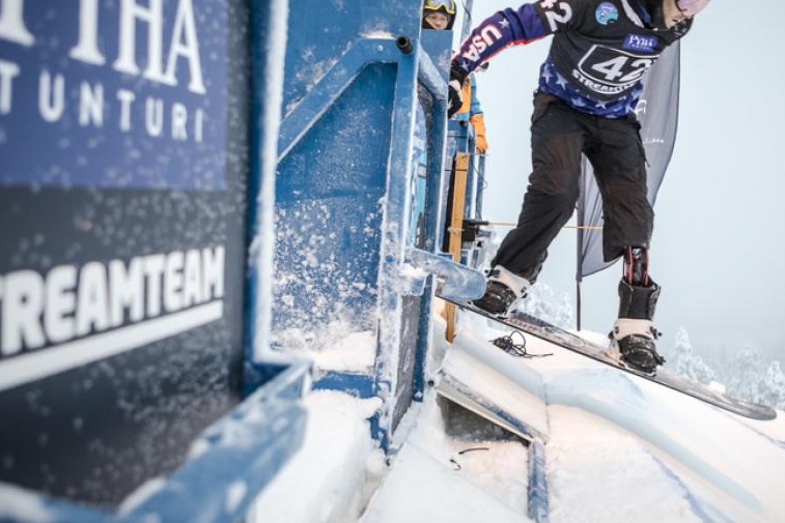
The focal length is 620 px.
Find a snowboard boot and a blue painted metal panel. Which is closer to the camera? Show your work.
Snowboard boot: at (637, 327), depth ≈ 227.6 cm
Blue painted metal panel: at (359, 166), depth ≈ 185.8 cm
Depths: 185.8 < 227.6
Answer: blue painted metal panel
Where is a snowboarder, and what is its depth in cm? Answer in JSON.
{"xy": [594, 120], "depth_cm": 232.2}
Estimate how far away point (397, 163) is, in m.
1.792
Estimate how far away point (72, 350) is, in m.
0.722
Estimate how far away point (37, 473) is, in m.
0.696
